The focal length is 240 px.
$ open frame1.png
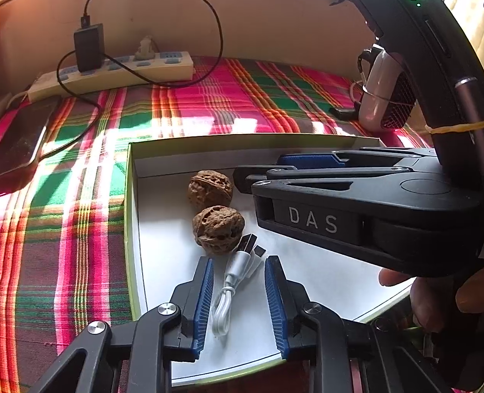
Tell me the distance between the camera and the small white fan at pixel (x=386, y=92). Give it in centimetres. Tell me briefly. Depth: 25 cm.
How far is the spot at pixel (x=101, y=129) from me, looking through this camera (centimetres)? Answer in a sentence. It's 21 cm away.
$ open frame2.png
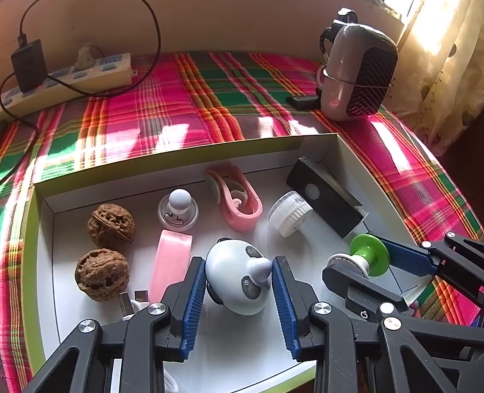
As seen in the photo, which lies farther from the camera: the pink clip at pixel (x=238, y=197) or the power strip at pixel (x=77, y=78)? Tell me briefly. the power strip
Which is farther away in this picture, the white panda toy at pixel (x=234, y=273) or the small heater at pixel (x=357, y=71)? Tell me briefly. Looks like the small heater.
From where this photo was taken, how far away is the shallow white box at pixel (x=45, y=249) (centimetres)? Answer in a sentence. It's roughly 11 cm from the lens.
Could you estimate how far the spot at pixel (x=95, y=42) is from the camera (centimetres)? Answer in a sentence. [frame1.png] The spot at pixel (x=95, y=42) sits about 23 cm away.
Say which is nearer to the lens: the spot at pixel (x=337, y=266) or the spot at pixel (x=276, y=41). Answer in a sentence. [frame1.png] It's the spot at pixel (x=337, y=266).
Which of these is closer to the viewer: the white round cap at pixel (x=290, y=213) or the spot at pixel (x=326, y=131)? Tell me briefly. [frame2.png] Closer: the white round cap at pixel (x=290, y=213)
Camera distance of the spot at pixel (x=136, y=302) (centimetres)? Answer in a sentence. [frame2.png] I'd say 11 cm.
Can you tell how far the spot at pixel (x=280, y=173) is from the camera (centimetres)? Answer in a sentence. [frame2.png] I'd estimate 20 cm.
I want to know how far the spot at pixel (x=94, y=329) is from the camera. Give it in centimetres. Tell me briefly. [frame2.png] Approximately 6 cm.
